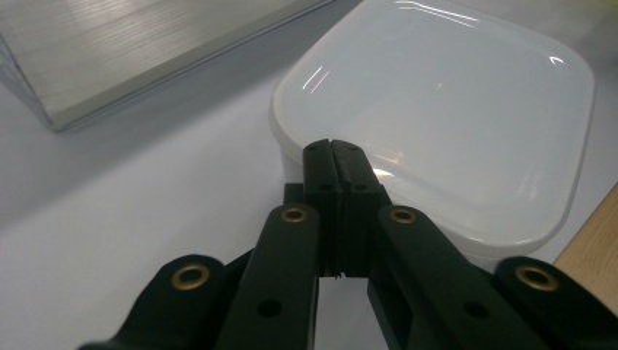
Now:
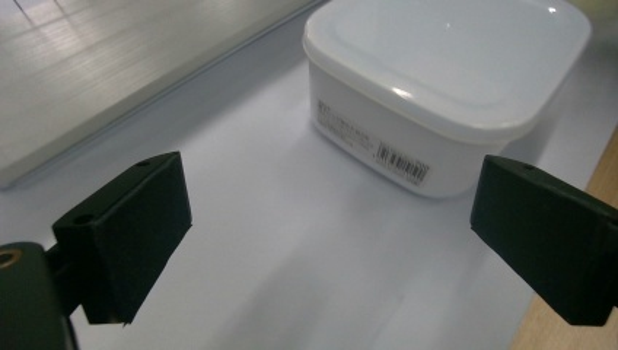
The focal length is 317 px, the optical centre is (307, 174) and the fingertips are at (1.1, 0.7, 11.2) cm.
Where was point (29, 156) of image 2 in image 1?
[82, 104]
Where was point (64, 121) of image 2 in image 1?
[114, 75]
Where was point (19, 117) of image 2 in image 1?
[75, 67]
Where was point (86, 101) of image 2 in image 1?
[135, 59]
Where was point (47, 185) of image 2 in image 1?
[93, 132]
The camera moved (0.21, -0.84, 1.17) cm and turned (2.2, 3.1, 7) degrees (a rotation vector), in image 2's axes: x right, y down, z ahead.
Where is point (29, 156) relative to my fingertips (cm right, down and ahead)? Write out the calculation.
Same point in image 1: (82, 104)
Lens distortion: small
Without the rotation = (82, 104) rotated by (-2.2, -3.1, -7) degrees = (50, 144)
Parallax in x = 50 - 29 = 21 px
Pixels from centre = 50 - 307 = -257 px
Depth = (focal length * move right - pixels from centre * move ahead) / parallax = (317 * 0.21 - (-257) * 1.17) / 21 = (66.57 - (-300.69)) / 21 = 367.26 / 21 = 17.5 cm
Right of the camera: about -15.5 cm
Down from the camera: about -1.0 cm
From the fingertips = (right, down, depth) - fingertips = (-15.5, -1.0, 17.5) - (1.1, 0.7, 11.2) = (-16.6, -1.7, 6.3) cm
If I closed now, would that point be between the fingertips? no
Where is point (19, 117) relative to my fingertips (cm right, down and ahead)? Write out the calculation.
Same point in image 1: (75, 67)
Lens distortion: small
Without the rotation = (75, 67) rotated by (-2.2, -3.1, -7) degrees = (39, 107)
Parallax in x = 39 - 19 = 20 px
Pixels from centre = 39 - 307 = -268 px
Depth = (focal length * move right - pixels from centre * move ahead) / parallax = (317 * 0.21 - (-268) * 1.17) / 20 = (66.57 - (-313.56)) / 20 = 380.13 / 20 = 19.0 cm
Right of the camera: about -17.5 cm
Down from the camera: about -3.5 cm
From the fingertips = (right, down, depth) - fingertips = (-17.5, -3.5, 19.0) - (1.1, 0.7, 11.2) = (-18.6, -4.2, 7.8) cm
If I closed now, would that point be between the fingertips? no
